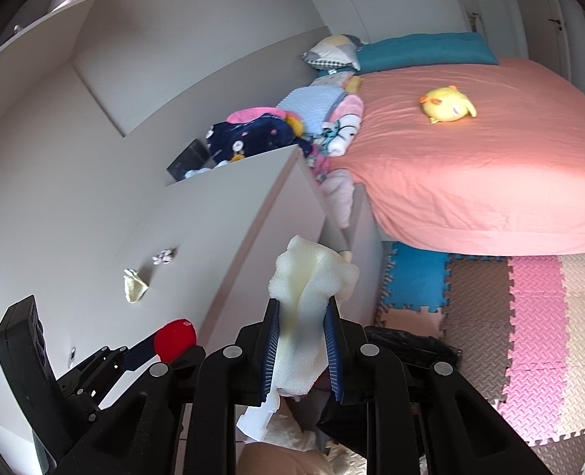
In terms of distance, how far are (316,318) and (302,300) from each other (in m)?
0.012

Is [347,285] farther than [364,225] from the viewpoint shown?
No

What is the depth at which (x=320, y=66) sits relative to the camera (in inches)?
58.69

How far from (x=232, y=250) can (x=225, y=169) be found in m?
0.270

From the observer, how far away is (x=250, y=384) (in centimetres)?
6.6

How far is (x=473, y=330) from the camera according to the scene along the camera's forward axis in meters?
0.656

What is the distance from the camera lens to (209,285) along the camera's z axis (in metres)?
0.287

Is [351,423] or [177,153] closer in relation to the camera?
[351,423]

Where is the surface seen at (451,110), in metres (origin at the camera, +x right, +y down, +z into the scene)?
(0.579, -0.476, 0.669)

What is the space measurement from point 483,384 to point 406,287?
518 millimetres

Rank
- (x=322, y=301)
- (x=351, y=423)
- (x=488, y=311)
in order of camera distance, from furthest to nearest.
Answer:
1. (x=488, y=311)
2. (x=351, y=423)
3. (x=322, y=301)

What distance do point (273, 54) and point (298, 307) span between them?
60.53 inches

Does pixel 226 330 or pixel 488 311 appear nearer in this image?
pixel 226 330

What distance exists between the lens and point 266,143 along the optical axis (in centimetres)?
64.8

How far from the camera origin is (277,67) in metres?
1.193

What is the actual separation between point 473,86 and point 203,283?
4.723ft

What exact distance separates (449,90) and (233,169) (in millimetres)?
862

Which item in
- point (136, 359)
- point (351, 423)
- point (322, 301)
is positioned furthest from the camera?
point (351, 423)

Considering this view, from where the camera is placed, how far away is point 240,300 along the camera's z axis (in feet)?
0.995

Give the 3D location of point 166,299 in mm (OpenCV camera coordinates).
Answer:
(-185, 88, 314)

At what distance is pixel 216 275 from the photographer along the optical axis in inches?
11.56

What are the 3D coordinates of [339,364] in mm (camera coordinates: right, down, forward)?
(15, 42, 72)

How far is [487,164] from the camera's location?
0.541 m
